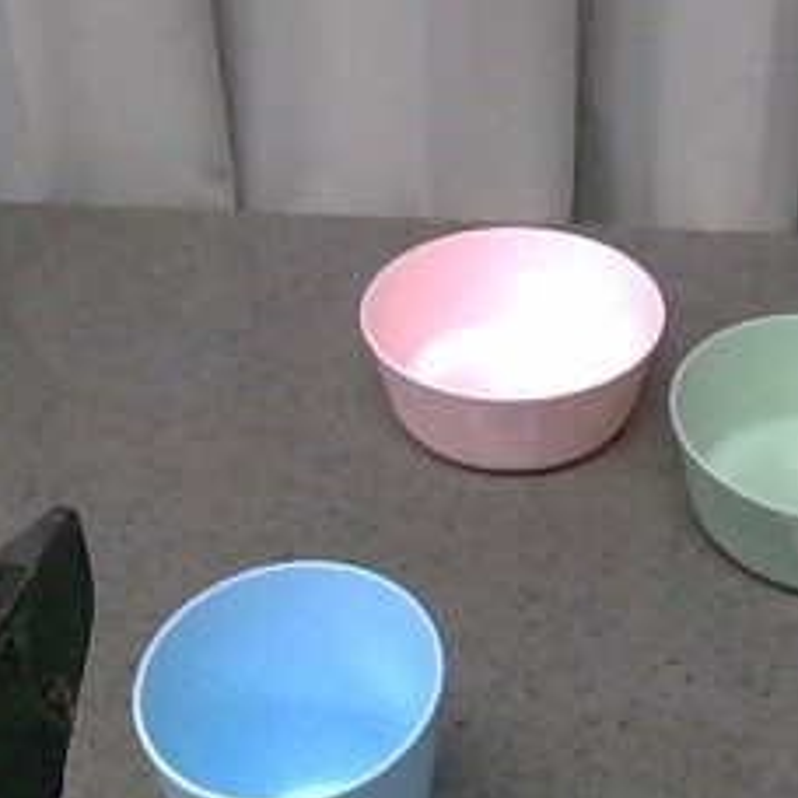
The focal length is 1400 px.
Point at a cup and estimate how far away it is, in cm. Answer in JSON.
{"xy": [288, 687], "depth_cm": 39.4}
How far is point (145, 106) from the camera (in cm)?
68.7
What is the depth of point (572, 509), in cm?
51.8
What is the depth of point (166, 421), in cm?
56.4
